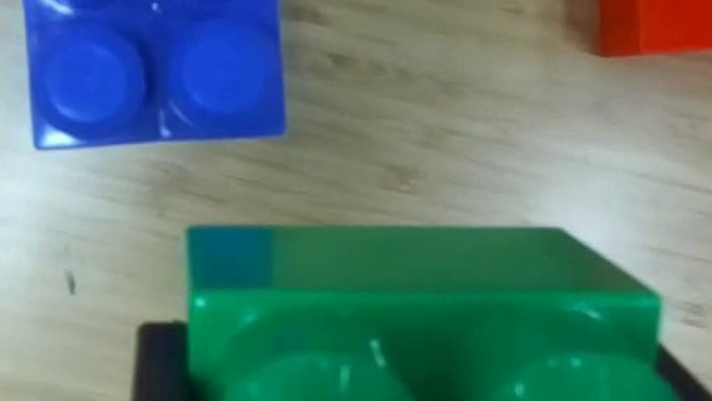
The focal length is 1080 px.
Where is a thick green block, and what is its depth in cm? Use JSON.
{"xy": [424, 357], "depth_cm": 14.2}
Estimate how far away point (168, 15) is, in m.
0.258
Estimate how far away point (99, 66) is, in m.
0.251
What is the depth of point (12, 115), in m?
0.361
